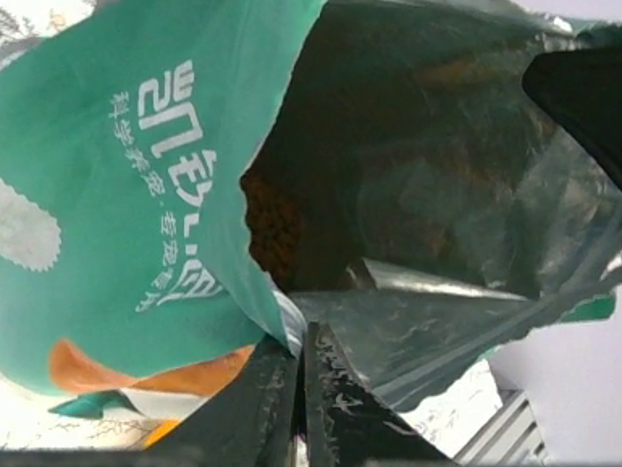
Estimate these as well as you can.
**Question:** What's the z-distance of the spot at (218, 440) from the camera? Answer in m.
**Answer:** Roughly 0.082 metres from the viewpoint.

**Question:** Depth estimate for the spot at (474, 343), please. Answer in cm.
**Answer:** Maybe 19.2 centimetres.

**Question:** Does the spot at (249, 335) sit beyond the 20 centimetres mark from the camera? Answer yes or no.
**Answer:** No

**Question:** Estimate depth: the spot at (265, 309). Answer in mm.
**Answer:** Close to 138 millimetres.

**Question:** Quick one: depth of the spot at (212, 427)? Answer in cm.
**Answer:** Roughly 8.7 centimetres from the viewpoint.

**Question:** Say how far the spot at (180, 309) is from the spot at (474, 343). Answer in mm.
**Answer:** About 82 millimetres apart.

